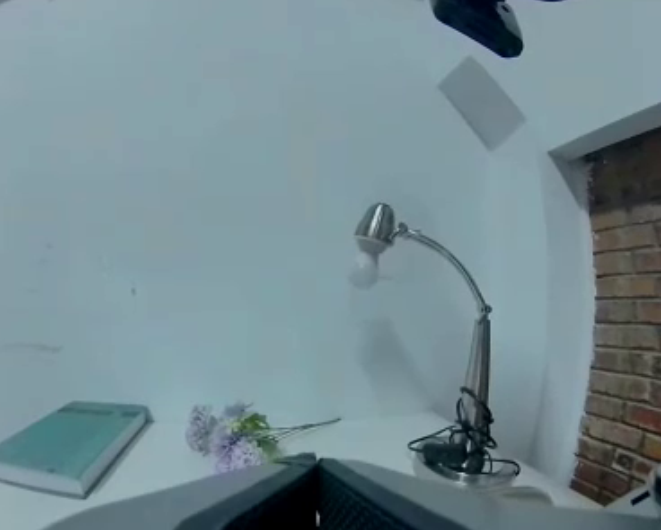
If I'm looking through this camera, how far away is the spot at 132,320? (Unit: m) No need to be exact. 0.44 m
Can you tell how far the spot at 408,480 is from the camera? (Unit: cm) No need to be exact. 7 cm
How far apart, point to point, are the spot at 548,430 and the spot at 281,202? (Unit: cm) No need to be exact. 75 cm
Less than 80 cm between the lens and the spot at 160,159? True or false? true
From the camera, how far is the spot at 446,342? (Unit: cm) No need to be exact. 60 cm
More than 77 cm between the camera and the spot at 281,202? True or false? false
